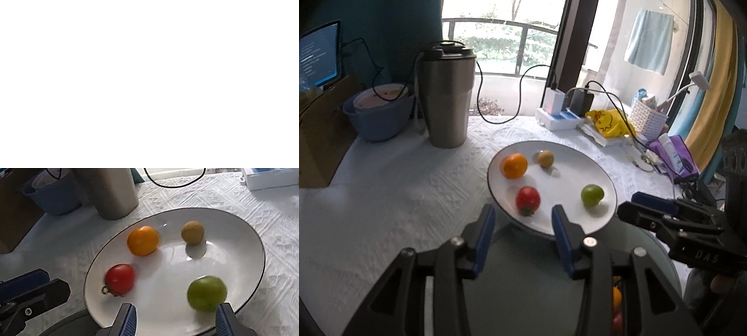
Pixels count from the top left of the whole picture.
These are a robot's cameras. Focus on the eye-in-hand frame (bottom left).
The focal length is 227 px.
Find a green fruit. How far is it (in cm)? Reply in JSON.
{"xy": [207, 293], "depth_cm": 17.5}
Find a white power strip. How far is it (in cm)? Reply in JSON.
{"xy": [274, 171], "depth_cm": 29.5}
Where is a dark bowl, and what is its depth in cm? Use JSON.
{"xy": [61, 332], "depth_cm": 21.3}
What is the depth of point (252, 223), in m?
0.265
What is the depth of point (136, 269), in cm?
25.2
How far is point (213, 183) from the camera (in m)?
0.362
